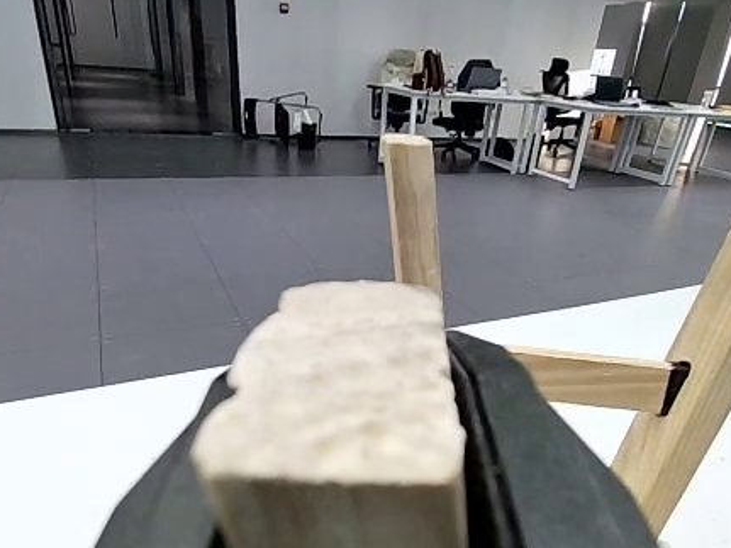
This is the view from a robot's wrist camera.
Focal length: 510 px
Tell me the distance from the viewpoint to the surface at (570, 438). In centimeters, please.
6 cm

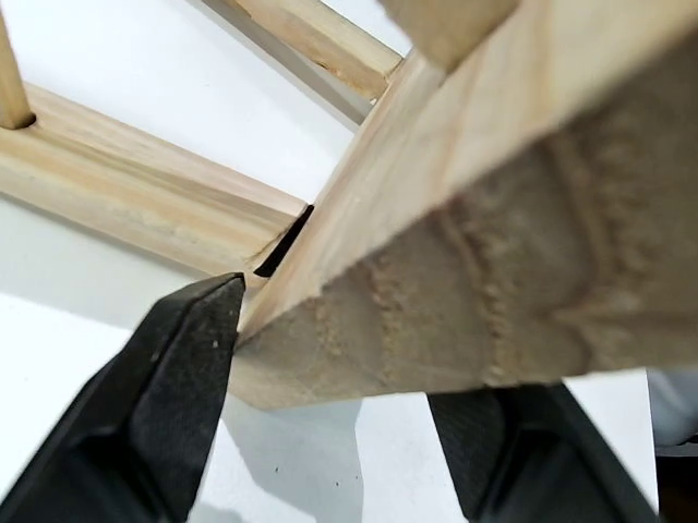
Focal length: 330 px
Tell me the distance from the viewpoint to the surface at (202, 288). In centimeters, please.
7 cm

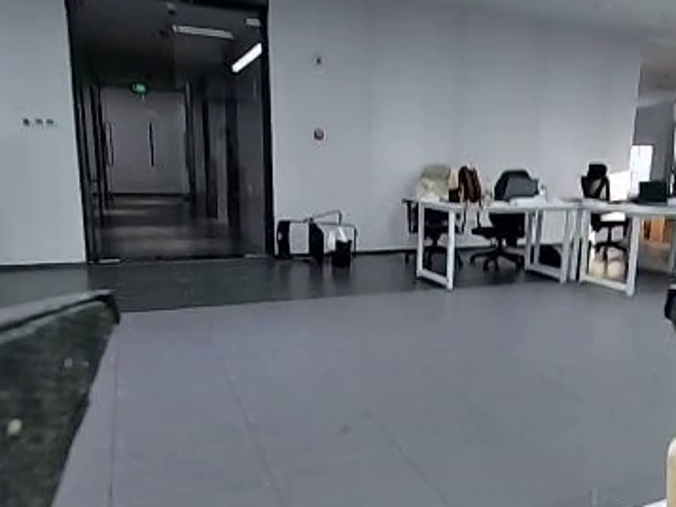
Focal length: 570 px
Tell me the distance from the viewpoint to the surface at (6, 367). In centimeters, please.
8 cm

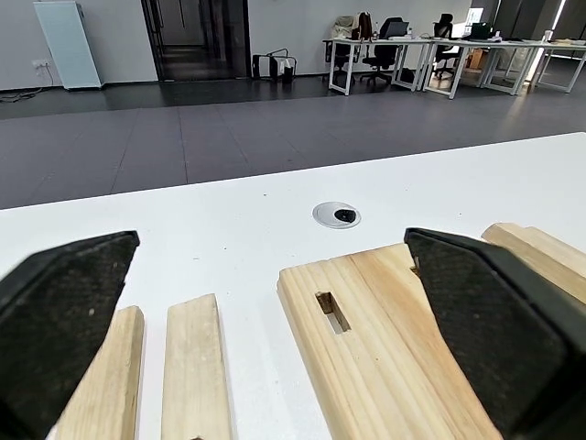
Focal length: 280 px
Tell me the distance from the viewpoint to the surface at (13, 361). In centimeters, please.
5 cm

